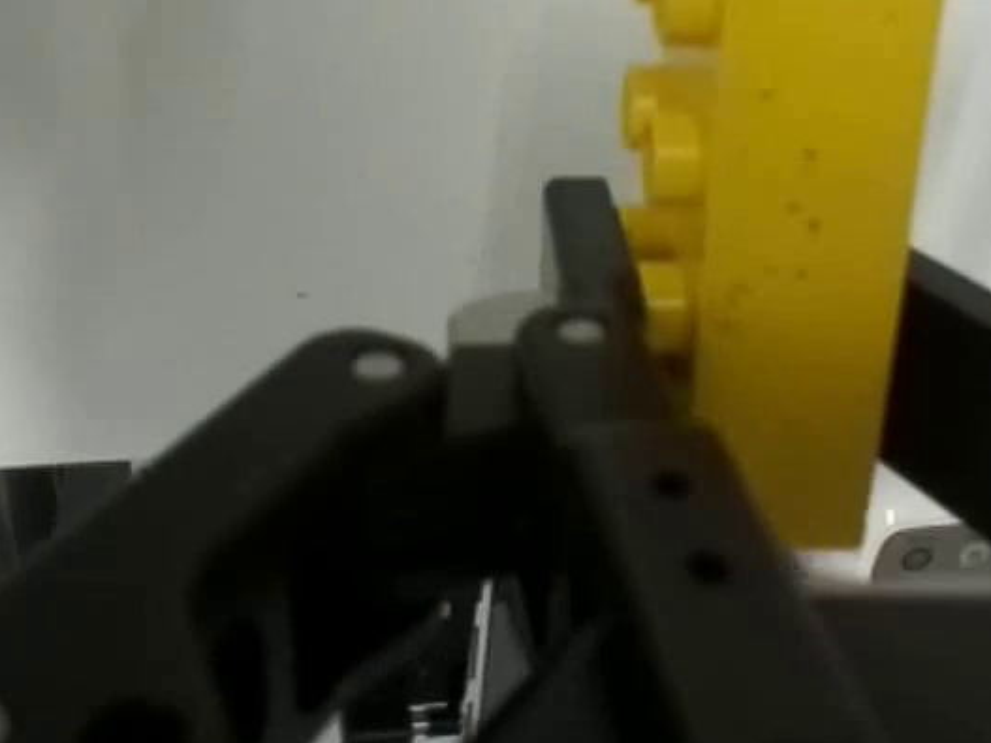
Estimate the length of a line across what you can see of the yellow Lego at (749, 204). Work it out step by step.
Actual span ≈ 2.5 cm
Opposite edges: (642, 189), (911, 227)
Span in the image = √((911 − 642)² + (227 − 189)²) = 272 px
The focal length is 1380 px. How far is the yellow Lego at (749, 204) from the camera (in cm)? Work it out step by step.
Depth = focal length × actual span ÷ span in the image = 1380 × 2.5 ÷ 272 = 12.7 cm
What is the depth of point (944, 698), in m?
0.09
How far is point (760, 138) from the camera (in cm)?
12.4
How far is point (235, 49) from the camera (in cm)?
21.9
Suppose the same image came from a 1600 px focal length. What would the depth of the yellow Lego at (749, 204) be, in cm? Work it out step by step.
Depth = focal length × actual span ÷ span in the image = 1600 × 2.5 ÷ 272 = 14.7 cm
